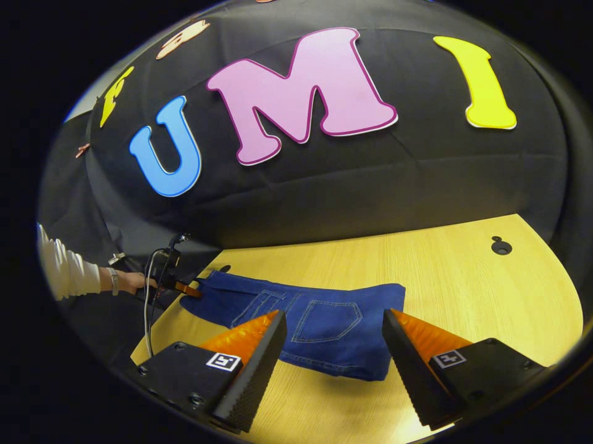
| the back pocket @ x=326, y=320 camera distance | 30.9 cm |
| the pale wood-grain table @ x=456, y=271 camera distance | 28.7 cm |
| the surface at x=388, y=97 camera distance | 27.1 cm |
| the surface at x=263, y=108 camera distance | 35.0 cm |
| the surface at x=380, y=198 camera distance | 41.7 cm |
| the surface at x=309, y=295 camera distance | 39.0 cm |
